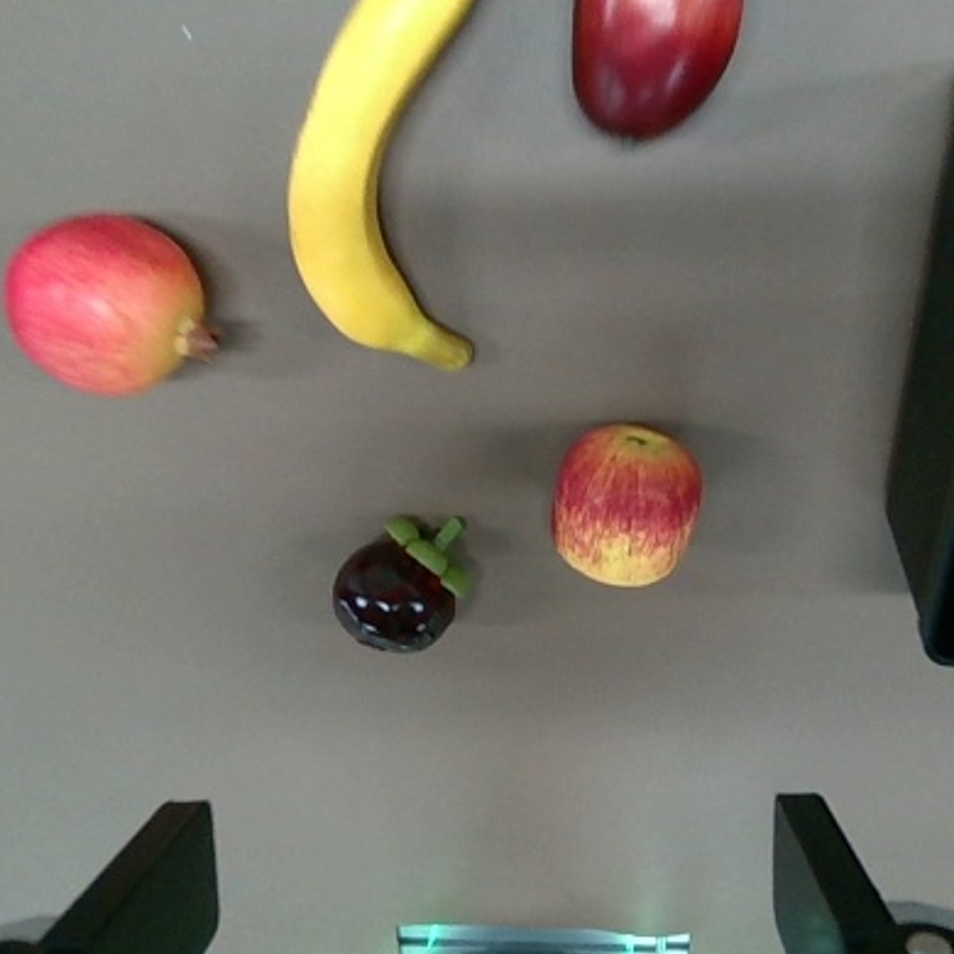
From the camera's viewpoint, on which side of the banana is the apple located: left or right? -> right
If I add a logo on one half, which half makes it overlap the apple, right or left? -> right
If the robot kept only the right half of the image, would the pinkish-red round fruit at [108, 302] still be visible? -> no
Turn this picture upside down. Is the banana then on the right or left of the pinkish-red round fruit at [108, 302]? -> left
